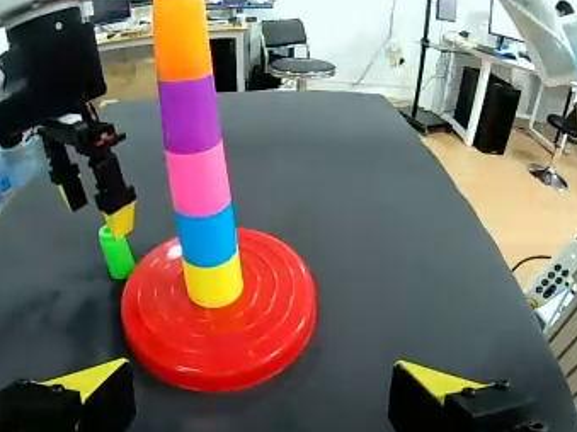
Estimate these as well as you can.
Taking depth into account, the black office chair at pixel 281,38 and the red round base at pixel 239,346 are 206.6 centimetres apart.
